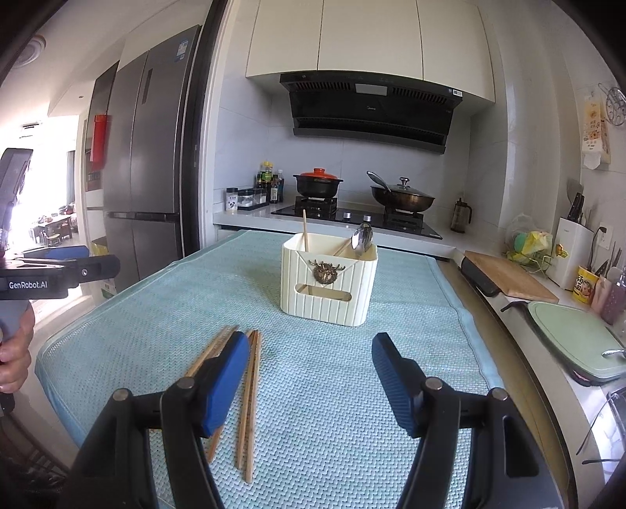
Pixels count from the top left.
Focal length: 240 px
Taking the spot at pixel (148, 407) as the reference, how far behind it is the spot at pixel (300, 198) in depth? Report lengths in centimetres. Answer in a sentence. I'd say 108.1 cm.
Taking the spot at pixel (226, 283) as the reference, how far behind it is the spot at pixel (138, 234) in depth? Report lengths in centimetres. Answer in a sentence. I'd say 58.5 cm.
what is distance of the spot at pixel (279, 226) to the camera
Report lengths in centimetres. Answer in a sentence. I'd say 94.3 cm.
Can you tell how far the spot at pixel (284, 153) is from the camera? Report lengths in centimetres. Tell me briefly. About 137.3 cm from the camera.
